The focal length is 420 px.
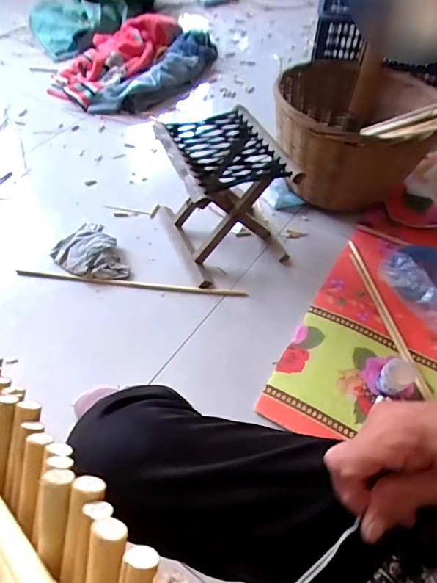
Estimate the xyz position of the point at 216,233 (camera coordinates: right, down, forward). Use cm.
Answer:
(-0.4, -12.4, 91.7)

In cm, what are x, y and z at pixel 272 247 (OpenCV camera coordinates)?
(12.6, -10.3, 99.1)

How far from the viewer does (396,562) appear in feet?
0.950

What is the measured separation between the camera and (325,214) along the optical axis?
1074 millimetres

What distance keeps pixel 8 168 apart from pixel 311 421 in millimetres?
1013

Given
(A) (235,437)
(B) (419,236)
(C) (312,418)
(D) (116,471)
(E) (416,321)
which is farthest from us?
(B) (419,236)

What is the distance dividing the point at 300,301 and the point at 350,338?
0.166 meters

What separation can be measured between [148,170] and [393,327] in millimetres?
745

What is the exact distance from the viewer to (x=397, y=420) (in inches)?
10.48

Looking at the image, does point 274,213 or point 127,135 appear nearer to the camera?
point 274,213

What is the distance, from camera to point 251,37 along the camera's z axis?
5.218ft

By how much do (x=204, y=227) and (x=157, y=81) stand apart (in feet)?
1.792

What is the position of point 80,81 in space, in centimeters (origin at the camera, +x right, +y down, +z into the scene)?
(-42.4, -64.4, 130.1)

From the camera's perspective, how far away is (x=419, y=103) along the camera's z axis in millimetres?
1166

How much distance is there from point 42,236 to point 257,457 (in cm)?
88.0

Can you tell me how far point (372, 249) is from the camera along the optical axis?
989 millimetres

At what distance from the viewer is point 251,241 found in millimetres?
1026

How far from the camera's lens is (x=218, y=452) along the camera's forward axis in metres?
0.304

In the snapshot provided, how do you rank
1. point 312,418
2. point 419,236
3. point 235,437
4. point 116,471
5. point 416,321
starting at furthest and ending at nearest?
point 419,236 > point 416,321 > point 312,418 > point 235,437 > point 116,471

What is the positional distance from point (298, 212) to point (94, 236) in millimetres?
502

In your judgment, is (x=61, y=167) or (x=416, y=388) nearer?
(x=416, y=388)

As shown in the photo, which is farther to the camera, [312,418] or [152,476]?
[312,418]

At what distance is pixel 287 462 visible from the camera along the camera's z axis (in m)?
0.309
